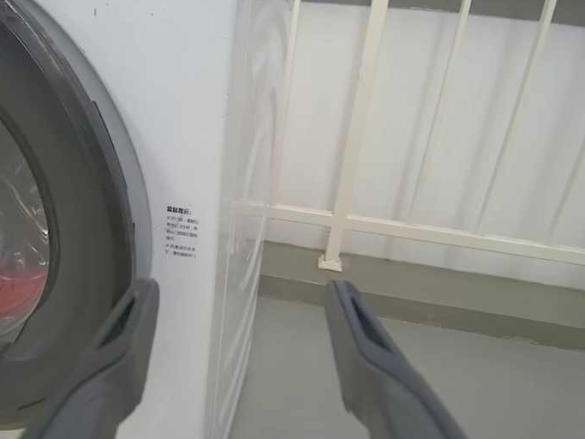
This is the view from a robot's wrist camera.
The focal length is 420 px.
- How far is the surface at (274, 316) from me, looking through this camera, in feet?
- 3.9 feet.
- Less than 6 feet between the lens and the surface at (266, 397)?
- Yes.
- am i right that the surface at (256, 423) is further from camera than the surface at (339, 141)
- No.
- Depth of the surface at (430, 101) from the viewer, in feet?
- 4.4 feet.
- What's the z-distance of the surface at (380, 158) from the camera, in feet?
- 4.6 feet.
